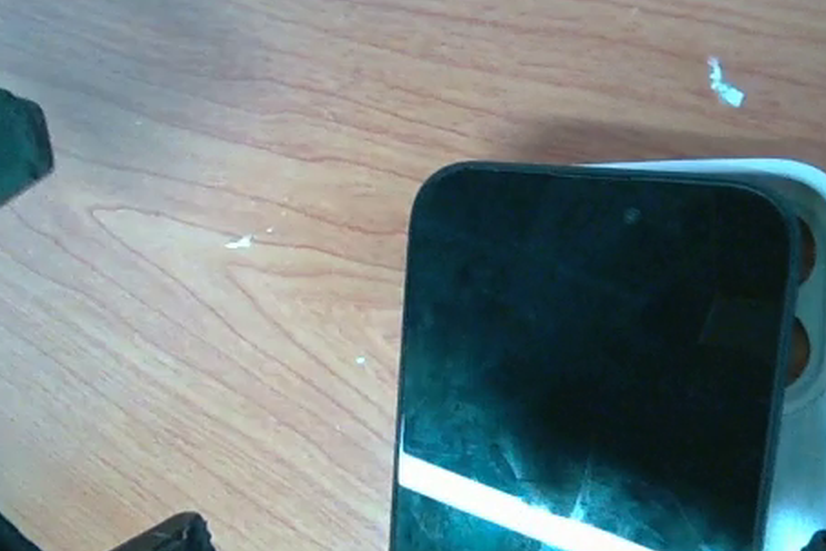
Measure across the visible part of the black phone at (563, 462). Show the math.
Real size ≈ 7.0 cm
Edge pixels: (399, 453), (767, 474)
Apparent size = √((767 - 399)² + (474 - 453)²) = 369 px
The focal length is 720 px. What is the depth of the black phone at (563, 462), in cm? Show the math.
Distance from the camera = focal length · real size / apparent size = 720 · 7.0 / 369 = 13.7 cm
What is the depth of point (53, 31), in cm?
22.9
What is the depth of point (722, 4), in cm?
13.4
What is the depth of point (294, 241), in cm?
18.6
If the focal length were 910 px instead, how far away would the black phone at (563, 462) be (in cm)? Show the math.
Distance from the camera = focal length · real size / apparent size = 910 · 7.0 / 369 = 17.3 cm
